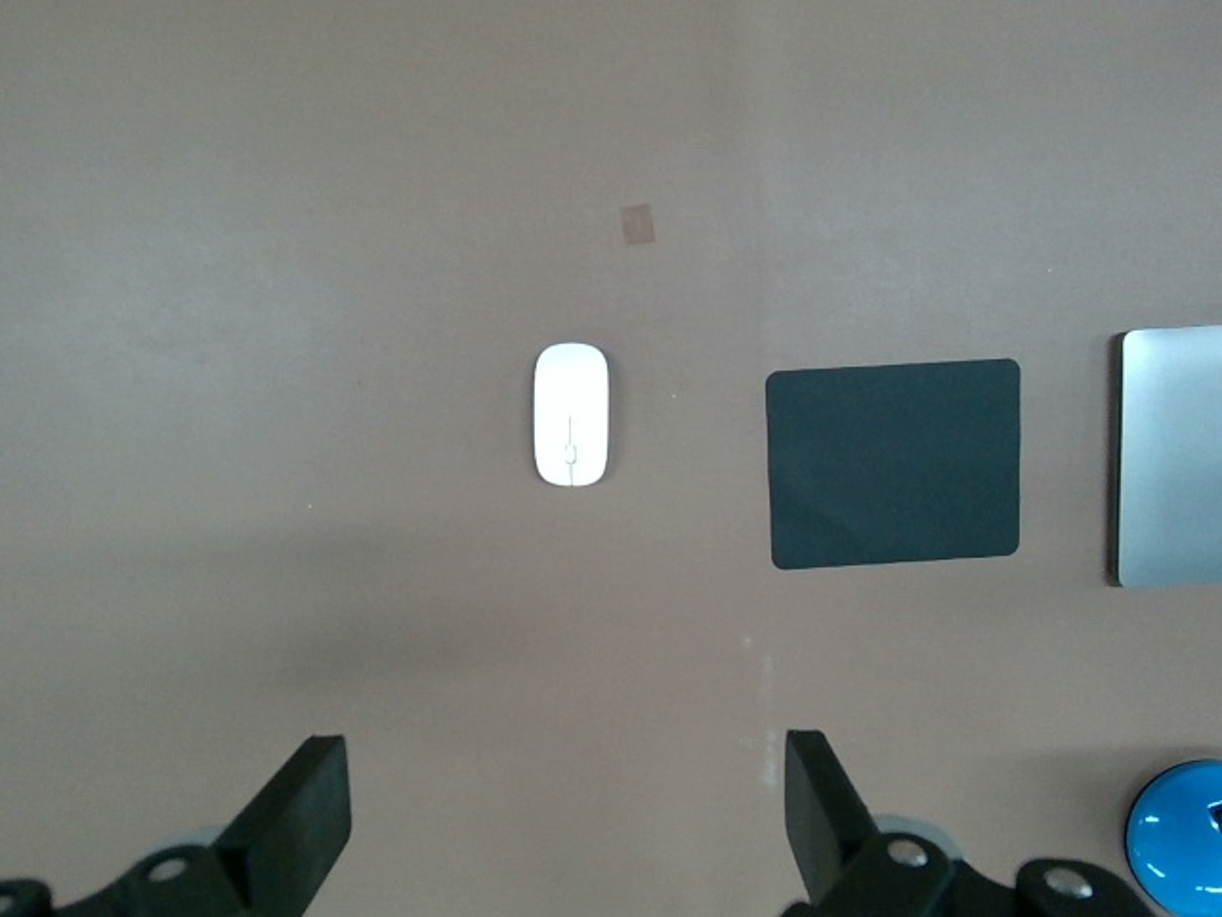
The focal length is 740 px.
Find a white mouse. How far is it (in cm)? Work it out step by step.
Position in the image: (569, 371)
Endpoints: (570, 342), (570, 486)
Apparent size = 486 - 342 = 144 px
Actual size ≈ 11.3 cm
Distance = focal length × actual size / apparent size = 740 × 11.3 / 144 = 58.1 cm
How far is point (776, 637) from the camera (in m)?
0.619
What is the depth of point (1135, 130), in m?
0.565
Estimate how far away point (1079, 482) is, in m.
0.603
